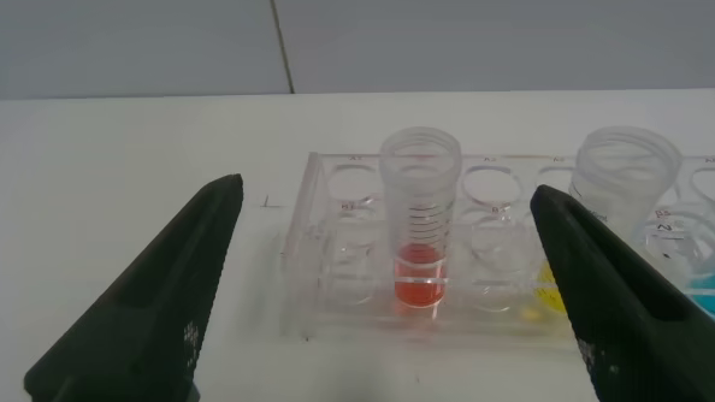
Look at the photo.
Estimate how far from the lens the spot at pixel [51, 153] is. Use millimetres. ~366 millimetres
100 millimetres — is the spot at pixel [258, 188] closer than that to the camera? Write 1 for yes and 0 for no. 0
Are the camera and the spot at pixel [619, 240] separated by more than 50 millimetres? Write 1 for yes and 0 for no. 1
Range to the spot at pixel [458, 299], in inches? ~9.1 inches
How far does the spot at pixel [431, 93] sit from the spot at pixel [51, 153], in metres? ~0.370 metres
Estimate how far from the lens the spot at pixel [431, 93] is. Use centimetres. ~38.9 centimetres
